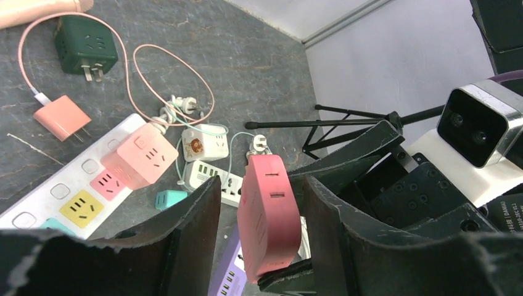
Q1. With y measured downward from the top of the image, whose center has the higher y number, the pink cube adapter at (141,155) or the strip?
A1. the strip

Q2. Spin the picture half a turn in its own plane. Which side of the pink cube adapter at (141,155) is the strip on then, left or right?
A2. right

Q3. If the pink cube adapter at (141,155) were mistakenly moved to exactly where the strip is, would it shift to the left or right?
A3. left

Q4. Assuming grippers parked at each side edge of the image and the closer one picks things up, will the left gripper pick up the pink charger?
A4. yes

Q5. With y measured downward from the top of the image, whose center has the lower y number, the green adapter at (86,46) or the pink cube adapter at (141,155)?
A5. the green adapter

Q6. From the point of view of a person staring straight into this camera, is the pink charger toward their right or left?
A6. right

